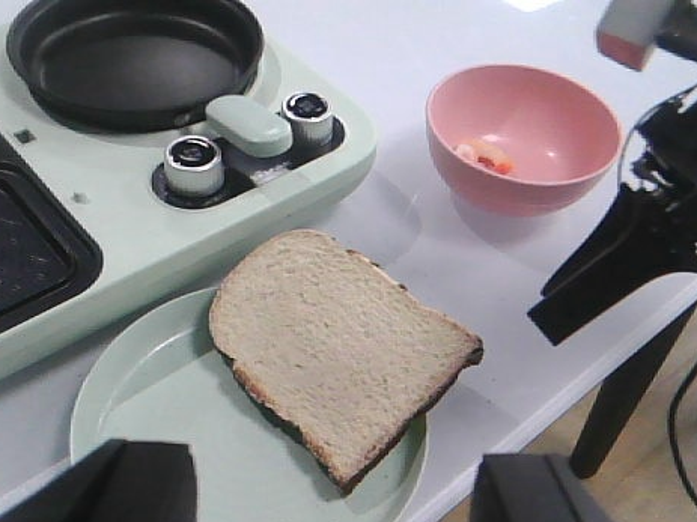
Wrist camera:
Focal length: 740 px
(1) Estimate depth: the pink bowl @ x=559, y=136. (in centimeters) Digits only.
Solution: 54.6
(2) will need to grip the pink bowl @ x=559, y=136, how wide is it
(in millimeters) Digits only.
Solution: 133
